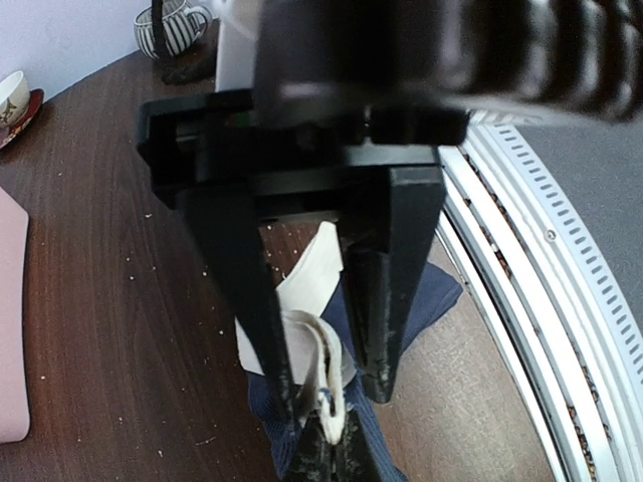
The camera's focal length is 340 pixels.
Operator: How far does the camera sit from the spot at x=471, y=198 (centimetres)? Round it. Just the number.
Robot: 30
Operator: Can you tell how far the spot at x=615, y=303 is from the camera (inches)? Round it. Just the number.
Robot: 10
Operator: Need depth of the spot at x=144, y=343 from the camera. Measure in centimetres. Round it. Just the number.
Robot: 26
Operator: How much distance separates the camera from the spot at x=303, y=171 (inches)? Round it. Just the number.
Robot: 3
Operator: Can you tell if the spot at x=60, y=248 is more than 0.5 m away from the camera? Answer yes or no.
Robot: No.
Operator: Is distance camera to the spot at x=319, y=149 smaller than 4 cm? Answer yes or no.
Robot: No.
